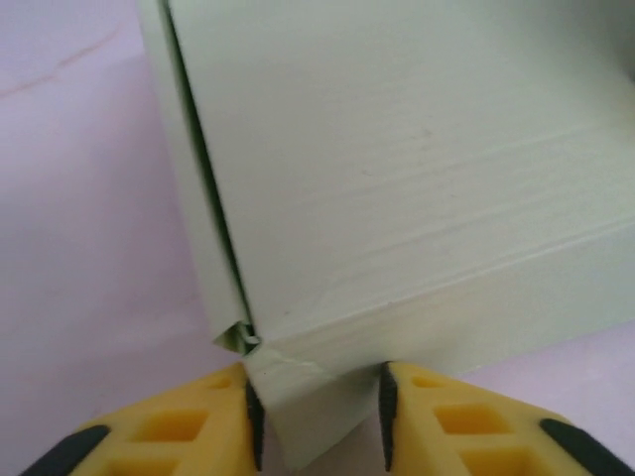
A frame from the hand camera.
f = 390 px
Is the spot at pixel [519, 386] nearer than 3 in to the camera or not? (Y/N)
N
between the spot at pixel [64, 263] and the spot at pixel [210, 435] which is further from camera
the spot at pixel [64, 263]
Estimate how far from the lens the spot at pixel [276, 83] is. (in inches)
3.8 in
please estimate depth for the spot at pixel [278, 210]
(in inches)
3.2 in
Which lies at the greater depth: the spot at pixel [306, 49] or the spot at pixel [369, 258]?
the spot at pixel [306, 49]
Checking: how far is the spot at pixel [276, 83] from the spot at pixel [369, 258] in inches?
2.0 in
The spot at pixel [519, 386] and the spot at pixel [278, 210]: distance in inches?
3.4 in
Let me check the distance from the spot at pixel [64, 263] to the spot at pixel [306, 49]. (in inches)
4.0 in
